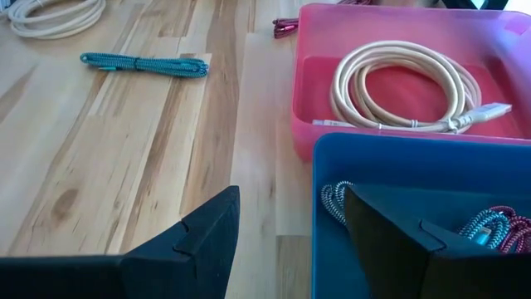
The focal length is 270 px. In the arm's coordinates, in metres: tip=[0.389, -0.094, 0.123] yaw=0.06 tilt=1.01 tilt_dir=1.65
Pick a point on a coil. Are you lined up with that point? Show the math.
Coil: at (404, 91)
Spot straight below the gripper: (288, 274)
Gap right in the image ≈ 0.146 m
Gap up in the image ≈ 0.203 m
Image right, in the arm's axes = (cos(yaw), sin(yaw)) = (cos(0.06), sin(0.06)) = (0.998, 0.060)
Image up, in the arm's axes = (-sin(yaw), cos(yaw)) = (-0.060, 0.998)
Move = gap right × image right + gap up × image up = 0.146 × (0.998, 0.060) + 0.203 × (-0.060, 0.998) = (0.134, 0.211) m
Target = tip + move = (0.389, -0.094) + (0.134, 0.211) = (0.523, 0.117) m
Length of the move = √(0.134² + 0.211²) = 0.250 m
Lined up (within 0.02 m)? 0.250 ≥ 0.02, so no
